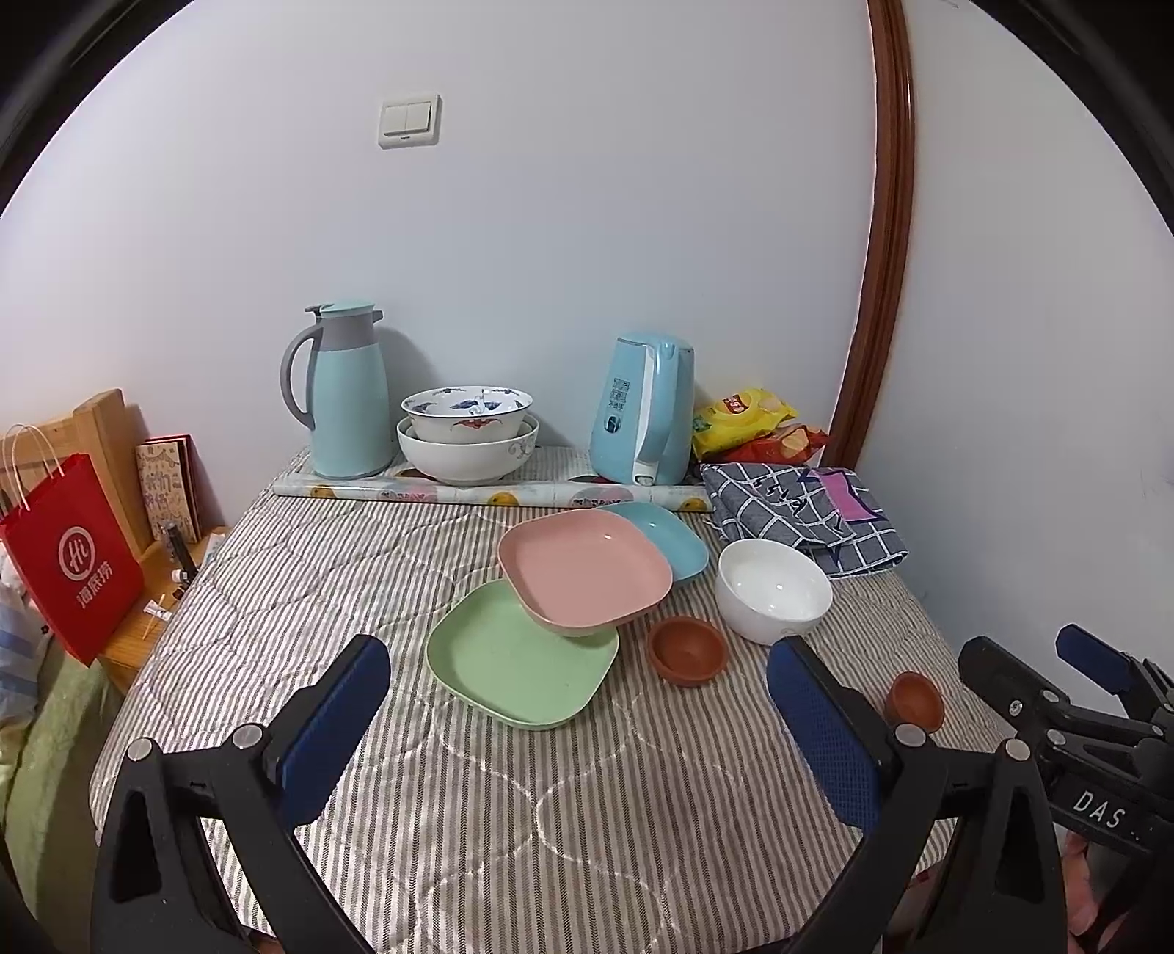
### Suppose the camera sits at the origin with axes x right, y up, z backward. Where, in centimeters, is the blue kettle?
(8.3, 10.8, -52.2)

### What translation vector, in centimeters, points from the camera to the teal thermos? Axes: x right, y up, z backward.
(-31.2, 16.1, -52.6)

